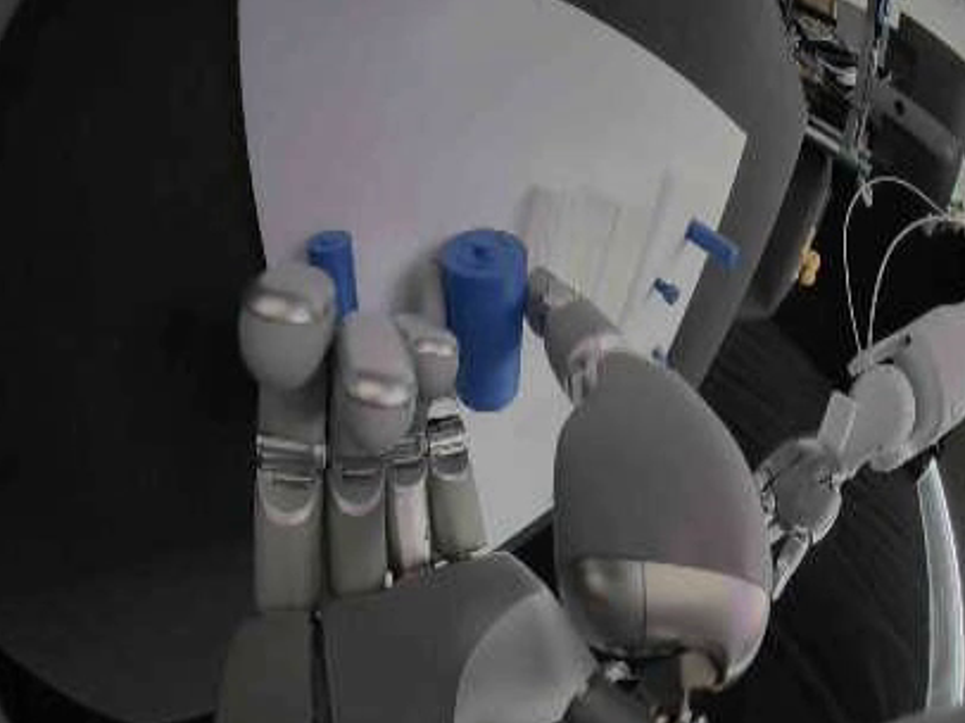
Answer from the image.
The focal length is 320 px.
The width of the blue cylinder at pixel (483, 272) is 0.03 metres.
The camera's distance to the blue cylinder at pixel (483, 272) comes out to 0.11 metres.
